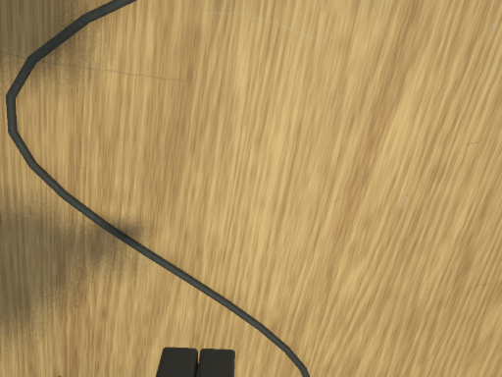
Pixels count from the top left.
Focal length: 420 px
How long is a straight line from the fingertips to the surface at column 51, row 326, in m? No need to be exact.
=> 0.18 meters.
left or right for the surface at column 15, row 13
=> Left.
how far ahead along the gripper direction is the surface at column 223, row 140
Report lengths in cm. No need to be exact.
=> 11 centimeters.
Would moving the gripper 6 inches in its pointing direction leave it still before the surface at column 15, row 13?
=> No.
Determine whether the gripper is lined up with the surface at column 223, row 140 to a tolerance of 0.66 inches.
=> No.
